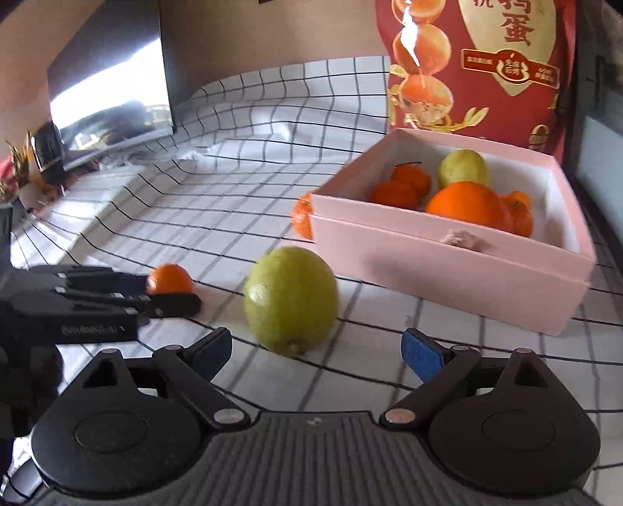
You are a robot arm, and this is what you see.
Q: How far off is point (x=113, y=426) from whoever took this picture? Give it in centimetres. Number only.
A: 4.4
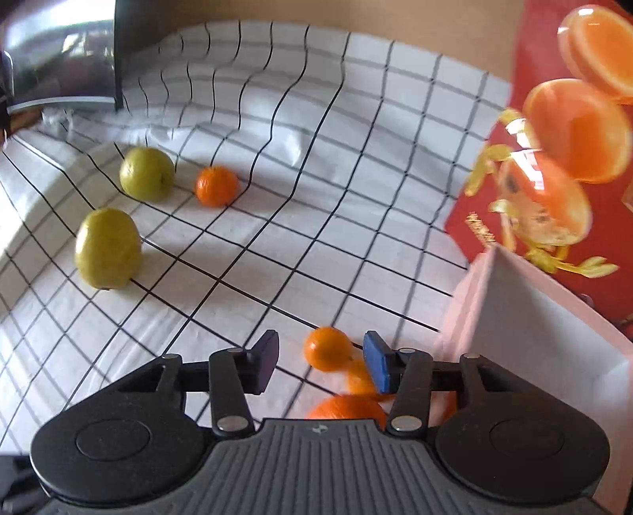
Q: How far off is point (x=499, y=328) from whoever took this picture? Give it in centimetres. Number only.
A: 21.3
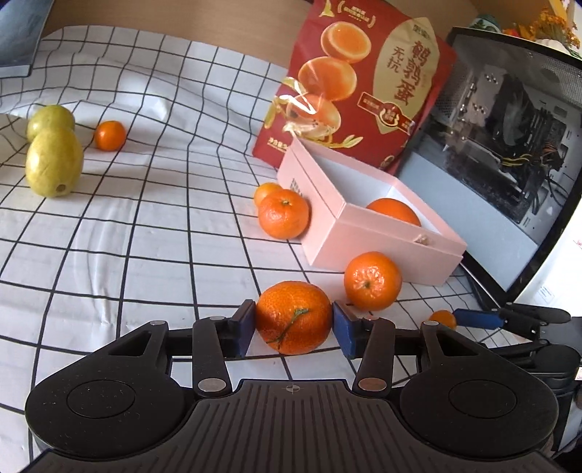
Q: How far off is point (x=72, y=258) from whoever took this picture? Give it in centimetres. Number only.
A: 13.9
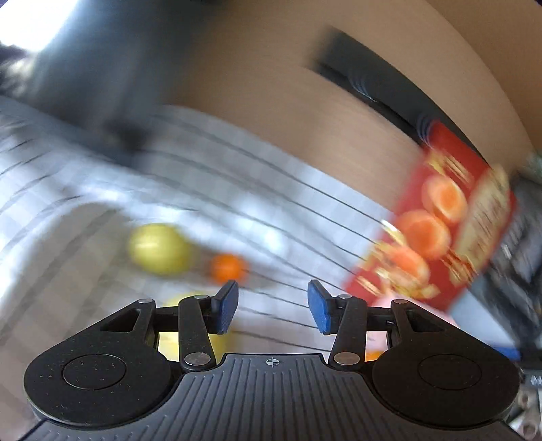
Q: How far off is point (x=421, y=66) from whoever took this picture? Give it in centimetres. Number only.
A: 33.4
